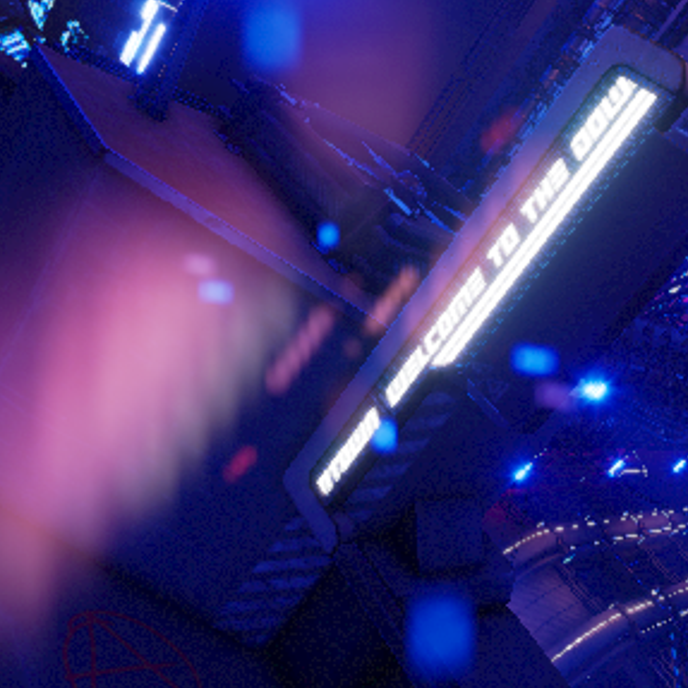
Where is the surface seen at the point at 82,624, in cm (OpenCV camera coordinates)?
(-320, 342, 956)

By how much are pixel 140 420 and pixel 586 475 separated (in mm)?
41078

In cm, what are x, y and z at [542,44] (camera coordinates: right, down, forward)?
(588, -887, 2227)

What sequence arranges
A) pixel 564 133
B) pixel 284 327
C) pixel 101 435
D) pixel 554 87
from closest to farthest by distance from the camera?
pixel 564 133, pixel 284 327, pixel 101 435, pixel 554 87

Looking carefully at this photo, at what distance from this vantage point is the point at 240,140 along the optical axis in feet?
36.4

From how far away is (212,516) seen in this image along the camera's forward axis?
9993 mm

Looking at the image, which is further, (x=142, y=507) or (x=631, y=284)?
(x=142, y=507)

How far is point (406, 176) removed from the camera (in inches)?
446

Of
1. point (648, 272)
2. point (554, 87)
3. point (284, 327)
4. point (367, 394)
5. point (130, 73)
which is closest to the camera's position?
point (648, 272)

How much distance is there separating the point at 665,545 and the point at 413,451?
43.0 meters

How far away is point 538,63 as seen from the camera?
74.9 ft

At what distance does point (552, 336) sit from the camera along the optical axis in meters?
6.15

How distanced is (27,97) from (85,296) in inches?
115

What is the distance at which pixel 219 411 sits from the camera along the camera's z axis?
9.39 metres

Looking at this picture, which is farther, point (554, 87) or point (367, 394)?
point (554, 87)

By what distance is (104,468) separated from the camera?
989 centimetres

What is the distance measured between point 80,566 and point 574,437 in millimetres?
14828

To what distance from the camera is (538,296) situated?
20.6 ft

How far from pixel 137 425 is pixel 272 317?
229 centimetres

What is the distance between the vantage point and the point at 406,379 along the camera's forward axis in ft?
23.5

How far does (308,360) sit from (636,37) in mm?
4859

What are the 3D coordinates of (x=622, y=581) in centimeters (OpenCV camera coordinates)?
(1406, 1190, 3895)

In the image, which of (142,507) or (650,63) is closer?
(650,63)
